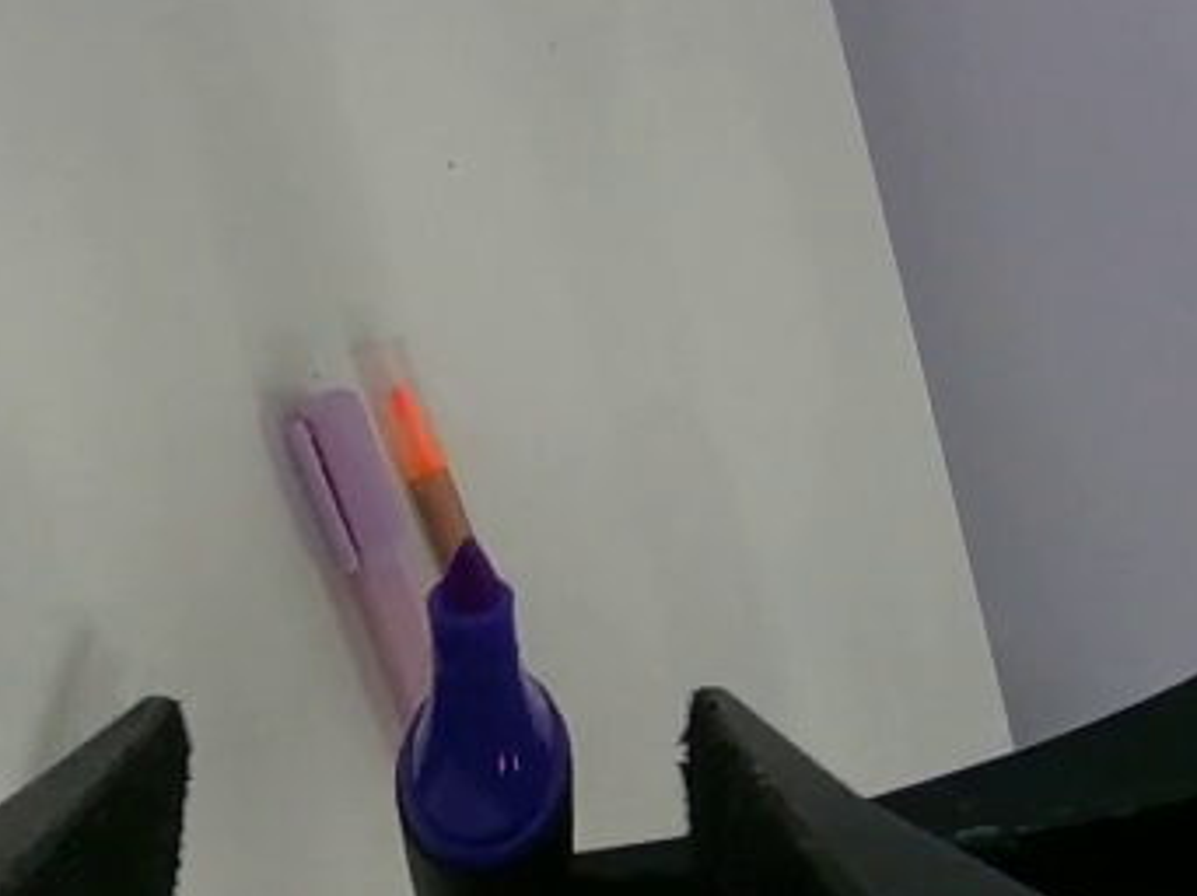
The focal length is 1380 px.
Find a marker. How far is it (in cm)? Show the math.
Position in the image: (484, 775)
Endpoints: (405, 823), (573, 815)
Span in pixels = sqrt((573 - 405)^2 + (823 - 815)^2) = 168 px
Real span: about 1.6 cm
Depth = focal length * real span / span in pixels = 1380 * 1.6 / 168 = 13.1 cm
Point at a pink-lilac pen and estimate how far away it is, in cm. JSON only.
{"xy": [344, 477], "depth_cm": 34.9}
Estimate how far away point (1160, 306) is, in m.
0.698
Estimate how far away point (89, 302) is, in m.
0.315
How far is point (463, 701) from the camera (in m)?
0.124
